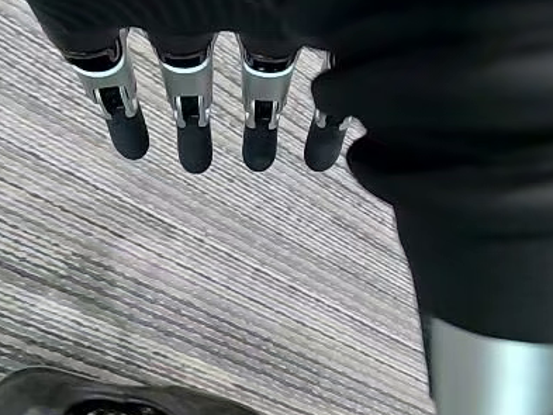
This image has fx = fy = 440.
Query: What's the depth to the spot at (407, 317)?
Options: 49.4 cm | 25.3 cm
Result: 49.4 cm
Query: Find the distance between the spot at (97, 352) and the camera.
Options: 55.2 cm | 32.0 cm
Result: 32.0 cm
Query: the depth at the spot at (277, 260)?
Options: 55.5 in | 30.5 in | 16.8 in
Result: 16.8 in
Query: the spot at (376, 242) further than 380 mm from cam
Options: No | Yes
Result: Yes
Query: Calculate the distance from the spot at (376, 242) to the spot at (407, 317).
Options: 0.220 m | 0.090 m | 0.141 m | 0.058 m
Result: 0.090 m
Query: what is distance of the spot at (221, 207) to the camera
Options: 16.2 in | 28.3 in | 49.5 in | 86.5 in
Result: 16.2 in
